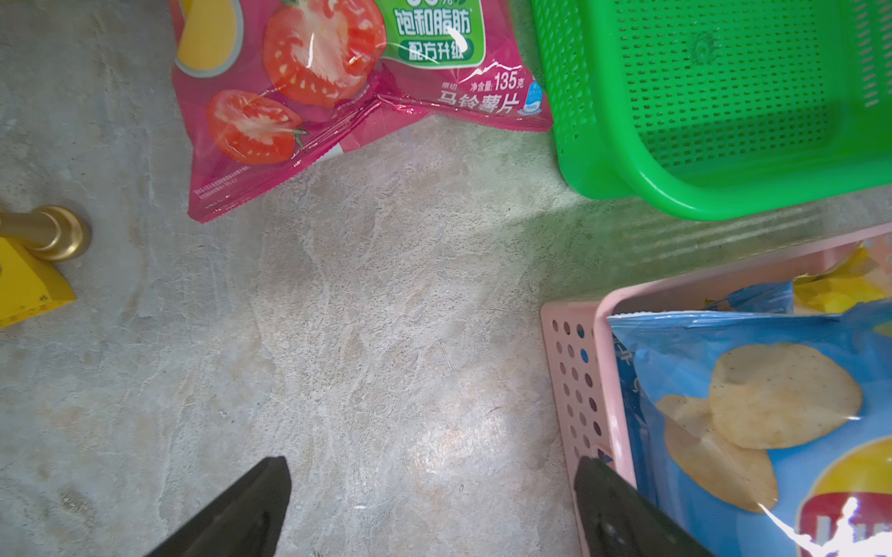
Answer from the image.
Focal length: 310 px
(1) To reach the magenta bag @ x=302, y=78 from the image centre, should the gripper move towards or away from the image's right edge?
Solution: Away from.
(2) If you kept only the pixel columns with index above width / 2, would the part of the magenta bag @ x=302, y=78 still be visible?
Solution: No.
